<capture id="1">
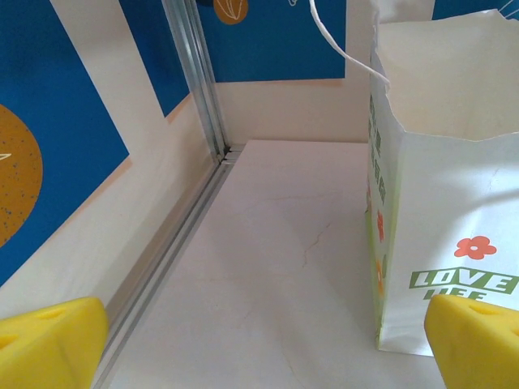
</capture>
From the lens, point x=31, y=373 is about 66 millimetres away.
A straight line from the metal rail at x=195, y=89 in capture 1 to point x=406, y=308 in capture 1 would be 512 millimetres long.
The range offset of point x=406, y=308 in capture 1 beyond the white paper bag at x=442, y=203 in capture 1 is 80 millimetres.
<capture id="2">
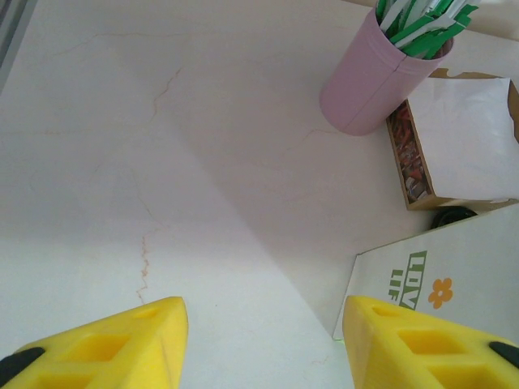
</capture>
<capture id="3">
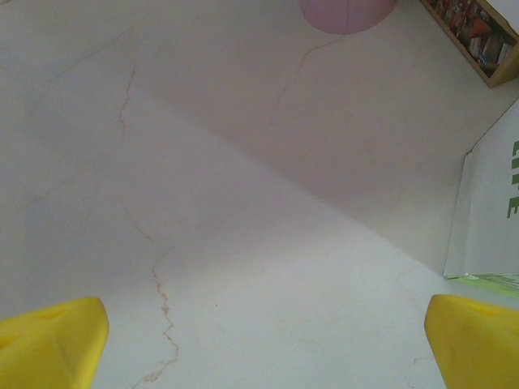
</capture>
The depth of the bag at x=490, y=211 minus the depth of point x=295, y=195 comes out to -110 millimetres.
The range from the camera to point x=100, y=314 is 92 millimetres.
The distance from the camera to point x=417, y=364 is 237 millimetres.
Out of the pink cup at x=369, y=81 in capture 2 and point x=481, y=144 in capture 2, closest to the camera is the pink cup at x=369, y=81 in capture 2.
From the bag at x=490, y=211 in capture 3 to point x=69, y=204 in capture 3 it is 383 millimetres.
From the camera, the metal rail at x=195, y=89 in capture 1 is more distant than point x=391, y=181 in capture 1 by 404 millimetres.
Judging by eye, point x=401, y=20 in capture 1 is 476 millimetres from the camera.
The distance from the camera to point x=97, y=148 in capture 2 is 387 millimetres.
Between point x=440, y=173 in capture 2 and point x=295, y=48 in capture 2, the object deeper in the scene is point x=295, y=48 in capture 2.
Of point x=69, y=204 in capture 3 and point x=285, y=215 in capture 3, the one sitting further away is point x=69, y=204 in capture 3.
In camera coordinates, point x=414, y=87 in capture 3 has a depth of 303 millimetres.
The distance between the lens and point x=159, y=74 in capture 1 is 515 millimetres.
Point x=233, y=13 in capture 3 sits 380 millimetres from the camera.
